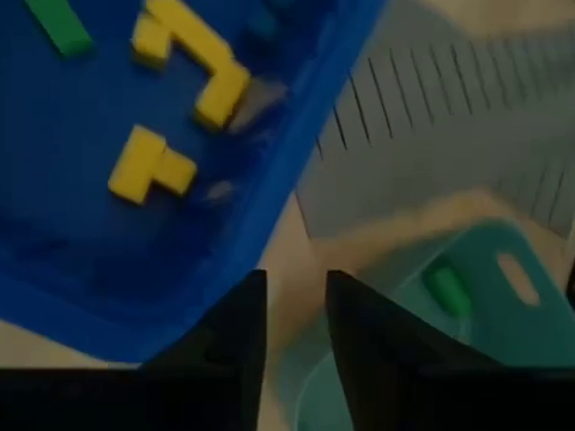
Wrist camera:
What distance separates the point at (10,354) from the camera? (in centimeters) A rough figure will do. Answer: 30 centimetres
What distance separates the point at (566,328) from the camera? (in centimeters) A rough figure will do. Answer: 38 centimetres
What distance separates the point at (189,163) from the camera? (in centimeters) A rough figure will do. Answer: 34 centimetres
What distance separates the point at (368,164) from the camera? (in centimeters) A rough figure will do. Answer: 45 centimetres
What distance separates the point at (143,83) from the camera? (in centimeters) A rough figure will do. Answer: 36 centimetres
What distance separates the point at (43,72) from the camera? (in centimeters) A rough figure will do. Answer: 32 centimetres
